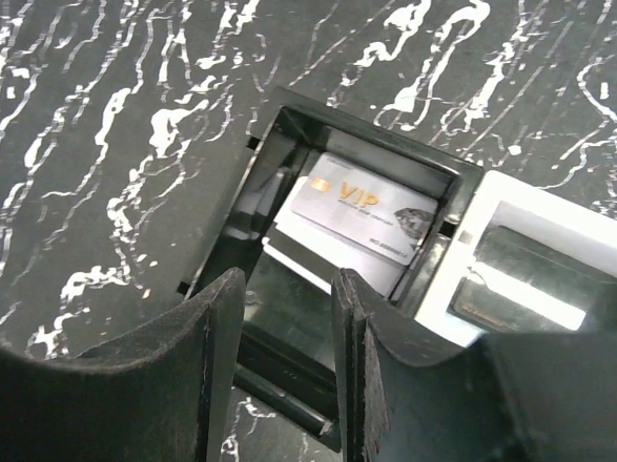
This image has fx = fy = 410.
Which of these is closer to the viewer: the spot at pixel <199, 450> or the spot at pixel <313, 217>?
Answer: the spot at pixel <199, 450>
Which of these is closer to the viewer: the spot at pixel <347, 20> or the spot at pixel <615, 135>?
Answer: the spot at pixel <615, 135>
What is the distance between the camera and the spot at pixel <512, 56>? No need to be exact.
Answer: ~27 cm
